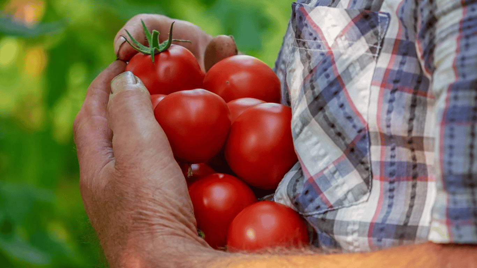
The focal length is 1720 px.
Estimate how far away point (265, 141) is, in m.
1.242
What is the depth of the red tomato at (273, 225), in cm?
120.2
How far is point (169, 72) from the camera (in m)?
1.312
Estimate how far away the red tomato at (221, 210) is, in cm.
123.8
